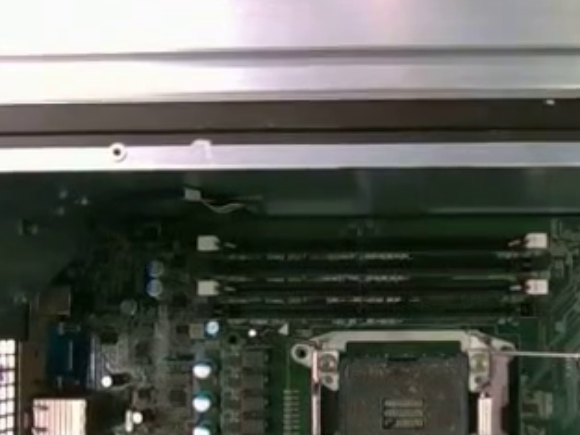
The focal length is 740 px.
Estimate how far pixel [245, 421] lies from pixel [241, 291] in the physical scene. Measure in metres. 0.059m.
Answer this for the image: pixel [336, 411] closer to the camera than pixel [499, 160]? No.
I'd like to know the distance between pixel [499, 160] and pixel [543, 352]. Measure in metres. 0.162m.
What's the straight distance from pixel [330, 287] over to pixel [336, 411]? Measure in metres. 0.057m.
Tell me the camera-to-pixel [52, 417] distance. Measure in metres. 0.319m.
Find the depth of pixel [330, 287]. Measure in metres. 0.340m.
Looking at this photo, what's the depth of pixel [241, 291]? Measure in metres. 0.344m.
